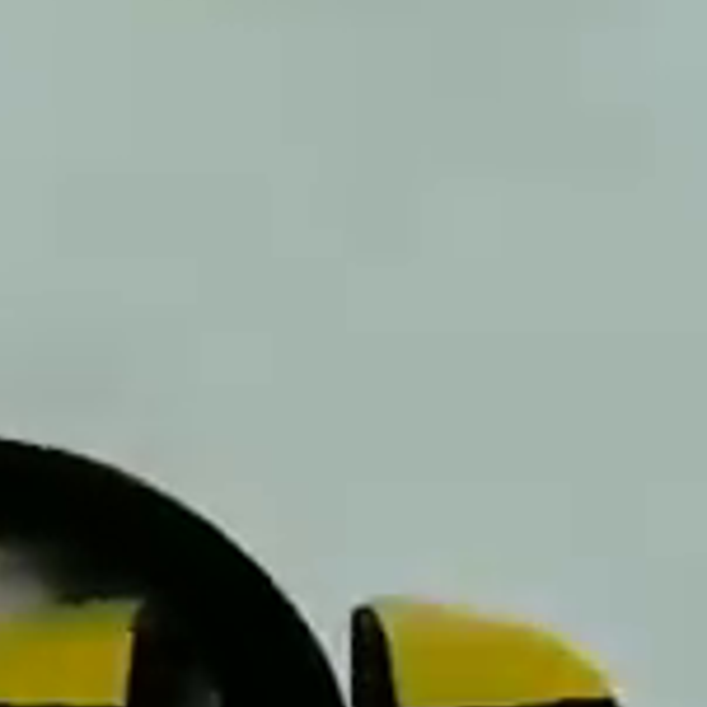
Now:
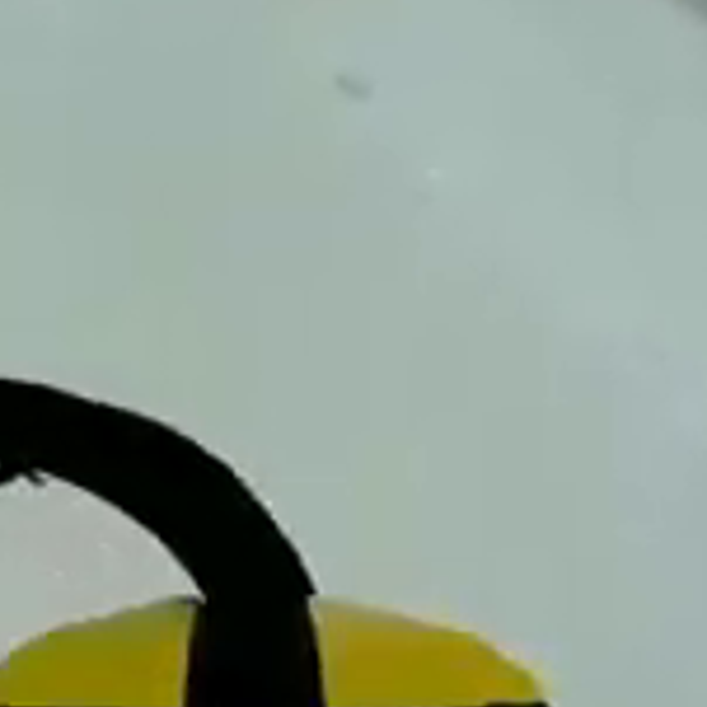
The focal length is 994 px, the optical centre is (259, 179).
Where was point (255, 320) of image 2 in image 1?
[391, 53]
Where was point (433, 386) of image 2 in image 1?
[606, 164]
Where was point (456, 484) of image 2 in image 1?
[625, 292]
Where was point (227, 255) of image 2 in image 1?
out of view
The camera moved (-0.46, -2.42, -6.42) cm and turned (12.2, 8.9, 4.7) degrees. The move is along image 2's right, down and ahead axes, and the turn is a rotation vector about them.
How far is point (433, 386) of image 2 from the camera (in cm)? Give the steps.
Match in image 1: (606, 164)
Lens distortion: too large to triangulate
Depth by eye: about 31.2 cm
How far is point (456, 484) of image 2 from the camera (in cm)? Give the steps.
Match in image 1: (625, 292)
Lens distortion: too large to triangulate
Depth by eye: about 28.0 cm
